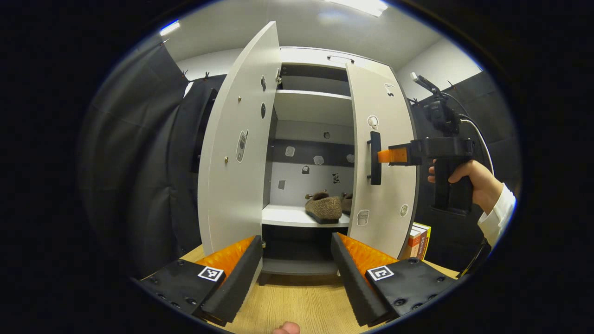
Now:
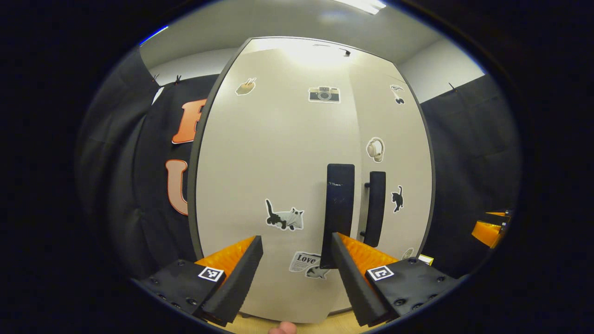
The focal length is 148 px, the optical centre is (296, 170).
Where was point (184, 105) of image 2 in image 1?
[213, 99]
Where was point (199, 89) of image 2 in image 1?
hidden
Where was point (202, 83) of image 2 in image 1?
hidden
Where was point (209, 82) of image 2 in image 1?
hidden
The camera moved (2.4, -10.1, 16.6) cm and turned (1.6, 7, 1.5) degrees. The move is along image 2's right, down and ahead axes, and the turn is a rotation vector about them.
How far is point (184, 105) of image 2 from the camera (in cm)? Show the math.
In image 1: (213, 99)
Lens distortion: too large to triangulate
Estimated depth: about 76.3 cm
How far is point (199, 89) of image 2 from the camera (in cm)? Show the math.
In image 1: hidden, so can't triangulate
Estimated depth: about 81.8 cm
